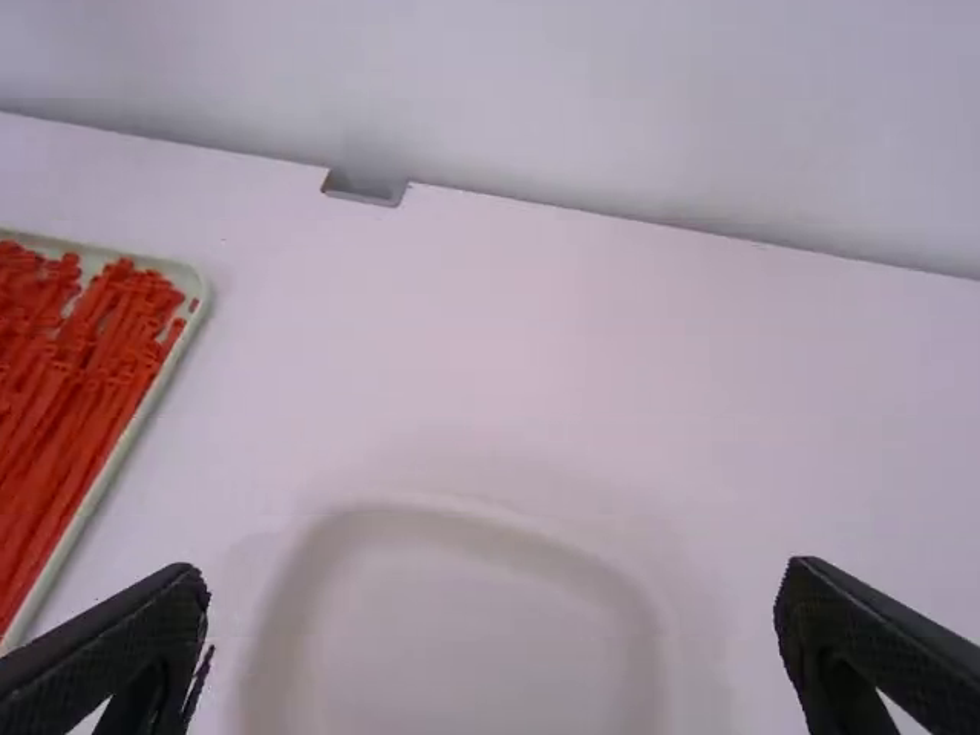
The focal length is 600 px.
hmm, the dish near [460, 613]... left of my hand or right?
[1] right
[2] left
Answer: [2]
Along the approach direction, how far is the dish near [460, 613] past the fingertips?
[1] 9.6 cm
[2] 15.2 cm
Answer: [2]
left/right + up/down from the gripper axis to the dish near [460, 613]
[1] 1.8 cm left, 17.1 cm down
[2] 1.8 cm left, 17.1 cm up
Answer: [1]
